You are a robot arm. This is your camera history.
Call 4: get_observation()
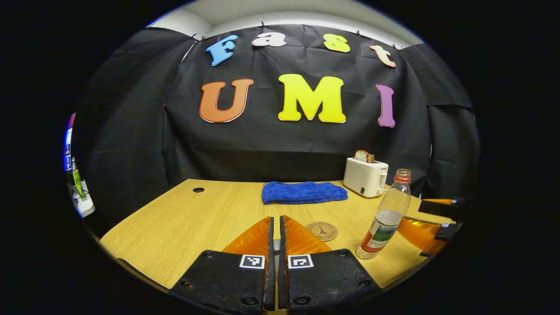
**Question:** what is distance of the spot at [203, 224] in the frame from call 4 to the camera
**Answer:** About 11.8 in from the camera.

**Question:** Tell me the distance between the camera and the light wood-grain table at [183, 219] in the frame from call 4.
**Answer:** The light wood-grain table at [183, 219] in the frame from call 4 sits about 11.8 in away.

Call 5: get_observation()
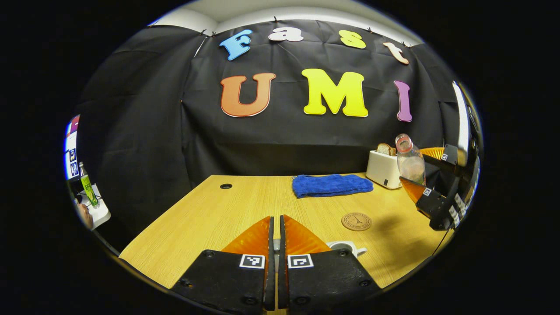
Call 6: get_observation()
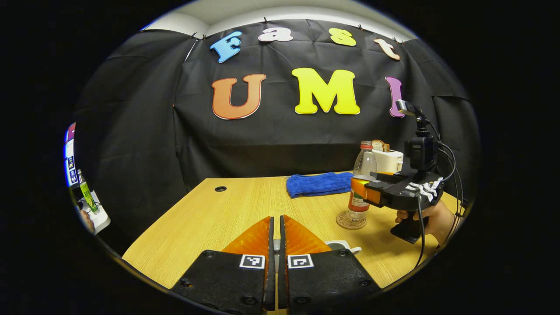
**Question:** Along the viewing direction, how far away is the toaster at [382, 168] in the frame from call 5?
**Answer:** The depth is 19.5 in.

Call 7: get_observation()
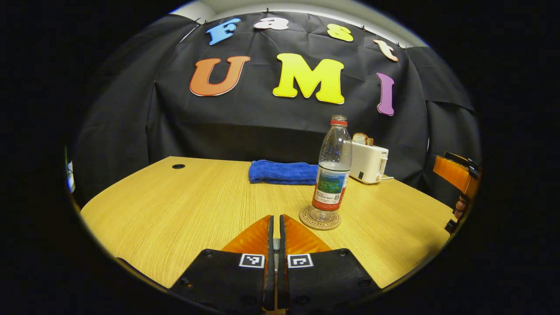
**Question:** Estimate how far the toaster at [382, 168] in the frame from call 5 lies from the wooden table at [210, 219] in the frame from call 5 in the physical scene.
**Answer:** Estimated: 27.1 in.

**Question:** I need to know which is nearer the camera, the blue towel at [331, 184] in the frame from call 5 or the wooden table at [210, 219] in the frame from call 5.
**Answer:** The closer one is the wooden table.

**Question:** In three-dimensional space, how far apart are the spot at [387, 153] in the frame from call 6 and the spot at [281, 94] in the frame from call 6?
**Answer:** Roughly 23.0 in in a straight line.

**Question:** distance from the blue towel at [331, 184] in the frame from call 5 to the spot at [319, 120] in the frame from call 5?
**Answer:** Close to 14.0 in.

